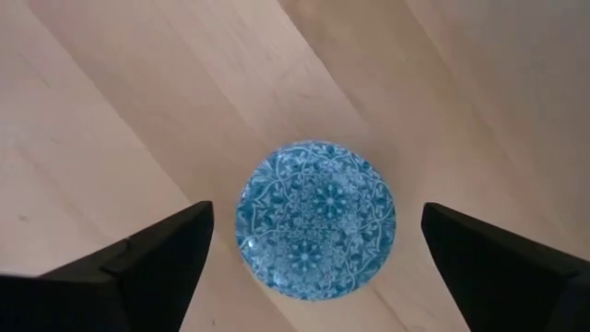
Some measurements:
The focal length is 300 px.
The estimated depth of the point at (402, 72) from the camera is 14.5 cm.
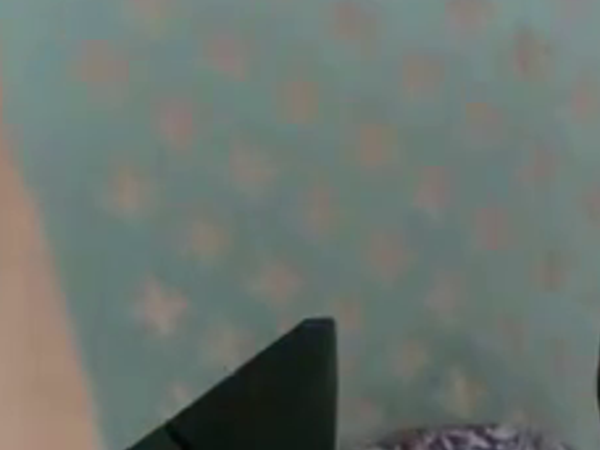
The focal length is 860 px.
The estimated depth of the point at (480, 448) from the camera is 11.5 cm.
